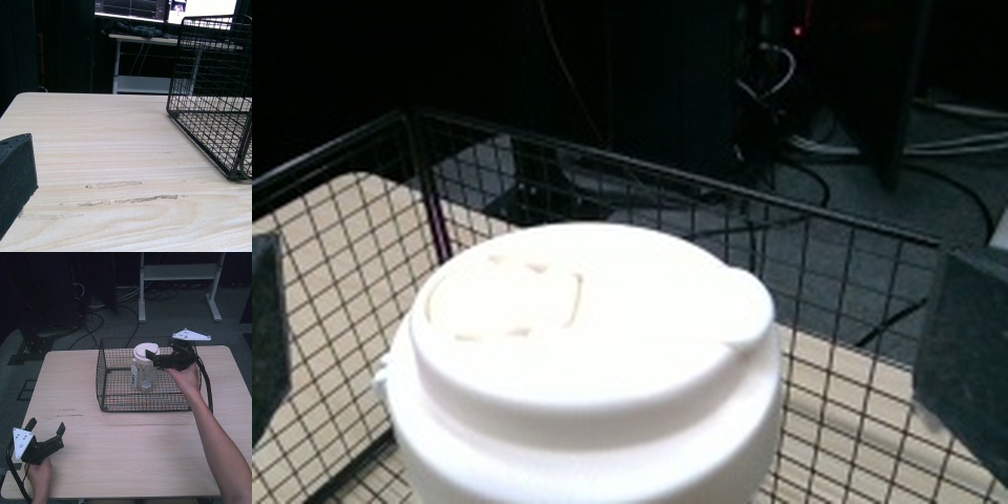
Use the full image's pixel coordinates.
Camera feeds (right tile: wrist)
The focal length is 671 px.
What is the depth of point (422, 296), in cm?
15.0
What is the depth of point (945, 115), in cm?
195.3
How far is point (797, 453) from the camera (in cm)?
31.3
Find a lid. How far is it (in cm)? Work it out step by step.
Pixel: (591, 349)
Opposite edges: (385, 399), (781, 399)
Span in pixels = 781 - 385 = 396 px
Real span: about 7.9 cm
Distance from the camera = focal length * real span / span in pixels = 671 * 7.9 / 396 = 13.4 cm
